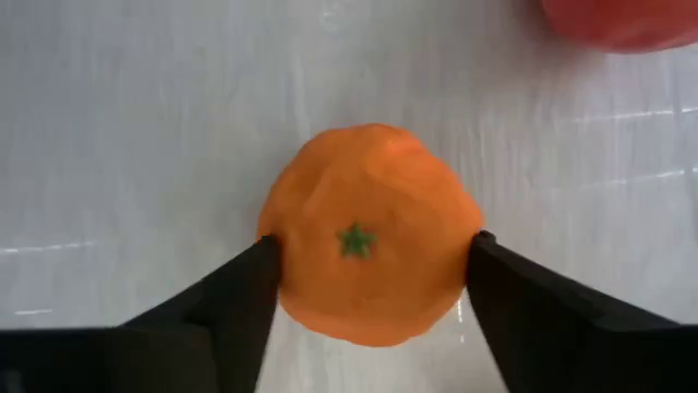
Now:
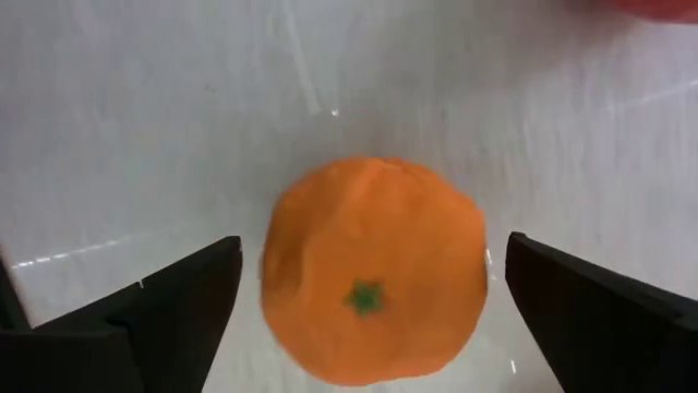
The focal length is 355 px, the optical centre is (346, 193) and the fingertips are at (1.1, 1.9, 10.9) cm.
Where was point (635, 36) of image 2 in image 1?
[581, 66]
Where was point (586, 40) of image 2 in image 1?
[540, 65]
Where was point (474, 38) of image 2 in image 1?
[448, 48]
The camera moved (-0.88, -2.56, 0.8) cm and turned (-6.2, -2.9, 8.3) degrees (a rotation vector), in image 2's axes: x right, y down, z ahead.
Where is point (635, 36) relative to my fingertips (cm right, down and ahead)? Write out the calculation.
In image 1: (581, 66)
Lens distortion: small
Corrected for the turn = (581, 66) rotated by (6.2, 2.9, -8.3) degrees = (595, -22)
Disparity in y = -22 − 36 = -58 px
Pixels from centre = -22 − 193 = -215 px
Depth = (focal length × move down − pixels from centre × move ahead) / disparity = (355 × (-2.56) − (-215) × 0.8) / (-58) = (-908.8 − (-172)) / (-58) = -736.8 / (-58) = 12.7 cm
Right of the camera ≈ 10.5 cm
Down from the camera ≈ -5.7 cm
Offset = (right, down, depth) − fingertips = (10.5, -5.7, 12.7) − (1.1, 1.9, 10.9) = (9.4, -7.6, 1.8) cm
Between the fingers? no
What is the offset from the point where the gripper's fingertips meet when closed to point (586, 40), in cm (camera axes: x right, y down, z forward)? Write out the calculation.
In image 1: (540, 65)
Lens distortion: small
Corrected for the turn = (540, 65) rotated by (6.2, 2.9, -8.3) degrees = (550, -16)
Disparity in y = -16 − 40 = -56 px
Pixels from centre = -16 − 193 = -209 px
Depth = (focal length × move down − pixels from centre × move ahead) / disparity = (355 × (-2.56) − (-209) × 0.8) / (-56) = (-908.8 − (-167.2)) / (-56) = -741.6 / (-56) = 13.2 cm
Right of the camera ≈ 9.1 cm
Down from the camera ≈ -5.8 cm
Offset = (right, down, depth) − fingertips = (9.1, -5.8, 13.2) − (1.1, 1.9, 10.9) = (8.0, -7.7, 2.3) cm
Between the fingers? no
